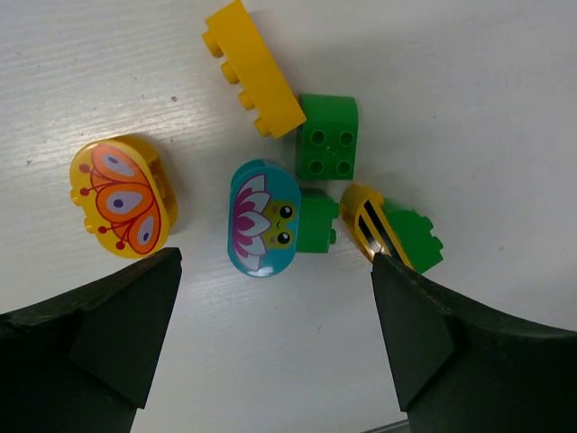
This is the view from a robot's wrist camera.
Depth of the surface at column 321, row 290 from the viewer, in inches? 9.6 in
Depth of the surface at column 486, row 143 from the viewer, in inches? 9.1 in
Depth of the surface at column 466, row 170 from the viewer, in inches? 9.3 in
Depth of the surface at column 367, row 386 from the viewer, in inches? 10.9 in
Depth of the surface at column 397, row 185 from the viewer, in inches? 9.1 in
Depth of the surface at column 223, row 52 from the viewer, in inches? 6.7 in
